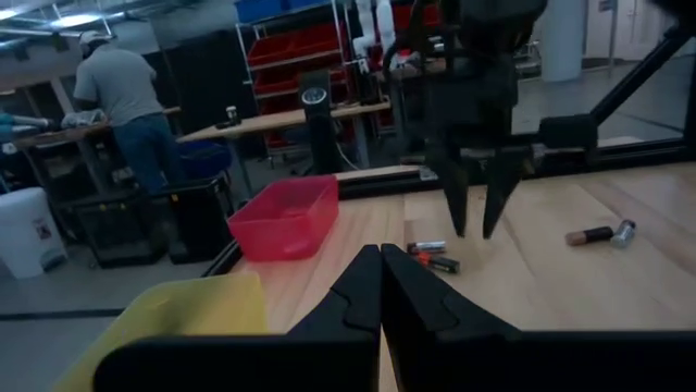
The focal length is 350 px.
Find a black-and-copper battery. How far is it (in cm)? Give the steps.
Location: (443, 265)
Edges: (416, 256), (459, 268)
Apparent size = sqrt((459 - 416)**2 + (268 - 256)**2) = 45 px
Physical size ~ 5.4 cm
Distance from the camera = focal length * physical size / apparent size = 350 * 5.4 / 45 = 42.0 cm
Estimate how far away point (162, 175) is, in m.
2.62
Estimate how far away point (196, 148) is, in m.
3.41
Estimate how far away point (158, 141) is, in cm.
255.3
